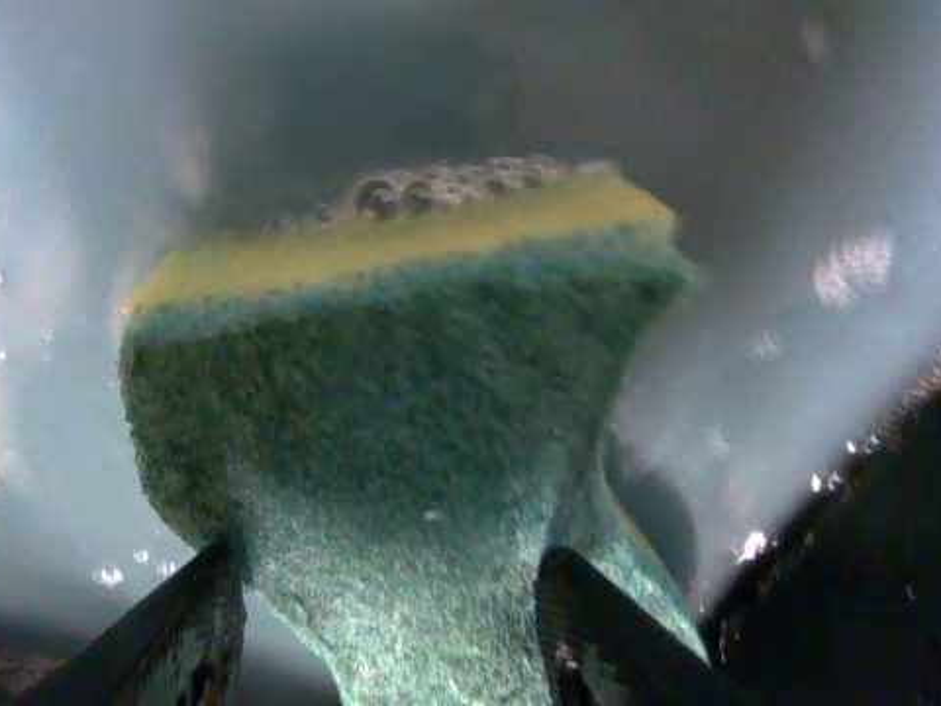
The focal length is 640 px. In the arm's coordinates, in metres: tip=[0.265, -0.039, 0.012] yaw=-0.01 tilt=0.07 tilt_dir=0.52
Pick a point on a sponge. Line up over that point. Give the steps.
Sponge: at (373, 363)
Going straight down, the gripper lands at: (382, 577)
Gap right in the picture ≈ -0.001 m
Gap up in the picture ≈ 0.037 m
Picture right, in the arm's axes = (cos(yaw), sin(yaw)) = (cos(-0.01), sin(-0.01)) = (1.000, -0.010)
Picture up, in the arm's axes = (-sin(yaw), cos(yaw)) = (0.010, 1.000)
Move = gap right × picture right + gap up × picture up = -0.001 × (1.000, -0.010) + 0.037 × (0.010, 1.000) = (-0.001, 0.037) m
Target = tip + move = (0.265, -0.039) + (-0.001, 0.037) = (0.264, -0.002) m
Distance to move = √((-0.001)² + 0.037²) = 0.037 m
Lined up already (within 0.02 m)? 0.037 ≥ 0.02, so no
